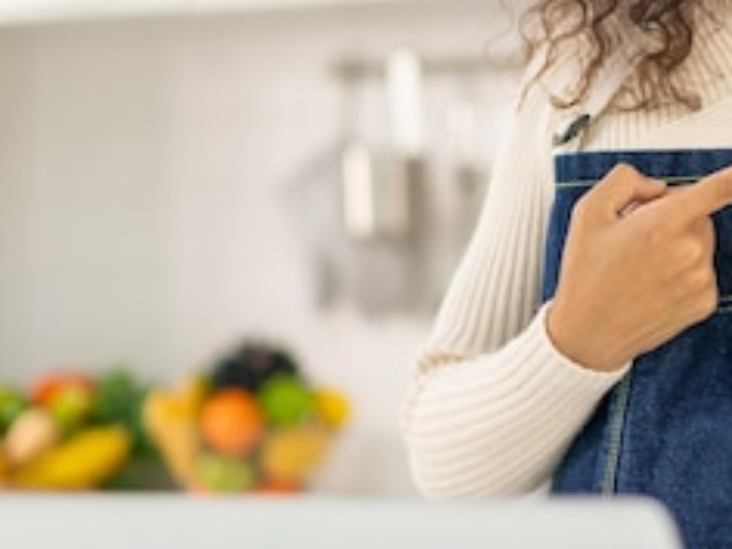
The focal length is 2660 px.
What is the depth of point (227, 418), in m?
3.725
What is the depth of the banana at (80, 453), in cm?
383.6
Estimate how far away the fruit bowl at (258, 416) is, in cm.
375.0
